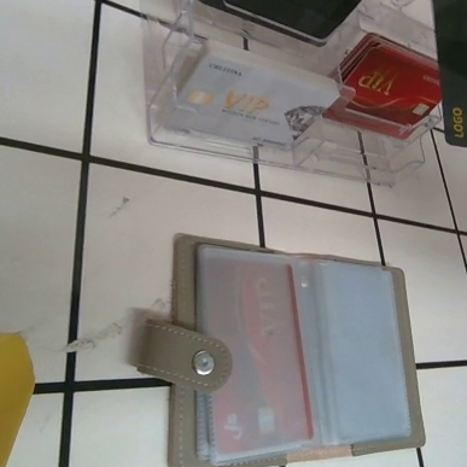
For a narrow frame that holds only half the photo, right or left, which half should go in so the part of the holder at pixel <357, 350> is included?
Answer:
right
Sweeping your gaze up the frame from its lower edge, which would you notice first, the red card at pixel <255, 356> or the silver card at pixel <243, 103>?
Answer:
the red card
